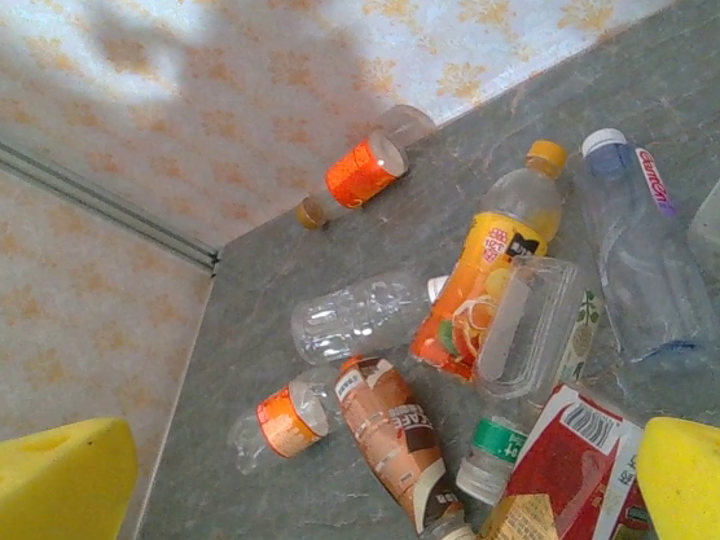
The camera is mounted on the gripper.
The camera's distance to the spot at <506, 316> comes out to 34.8 cm.
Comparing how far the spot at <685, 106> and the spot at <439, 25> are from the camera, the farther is the spot at <439, 25>.
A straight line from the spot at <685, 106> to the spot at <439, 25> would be 23.7 cm long.
